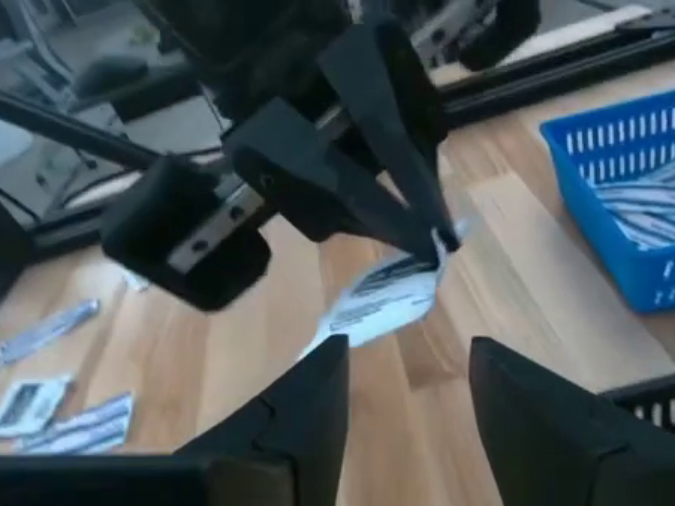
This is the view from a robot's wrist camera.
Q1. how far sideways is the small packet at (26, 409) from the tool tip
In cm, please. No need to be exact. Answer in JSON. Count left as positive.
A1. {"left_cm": 25}

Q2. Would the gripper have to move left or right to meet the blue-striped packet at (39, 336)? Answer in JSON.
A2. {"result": "left"}

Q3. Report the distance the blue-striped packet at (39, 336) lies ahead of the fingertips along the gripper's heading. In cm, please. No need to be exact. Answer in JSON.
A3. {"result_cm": 27}

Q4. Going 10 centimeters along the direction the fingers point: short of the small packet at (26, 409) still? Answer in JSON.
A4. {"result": true}

